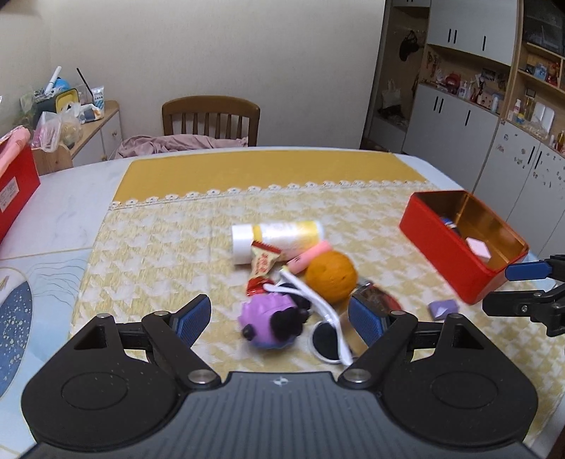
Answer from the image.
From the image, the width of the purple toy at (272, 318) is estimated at 0.051 m.
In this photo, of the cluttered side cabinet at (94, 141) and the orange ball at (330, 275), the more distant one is the cluttered side cabinet.
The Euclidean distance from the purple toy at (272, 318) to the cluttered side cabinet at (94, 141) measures 0.832 m.
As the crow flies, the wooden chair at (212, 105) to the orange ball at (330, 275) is 1.028 m.
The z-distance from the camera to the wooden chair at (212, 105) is 1.014 m.
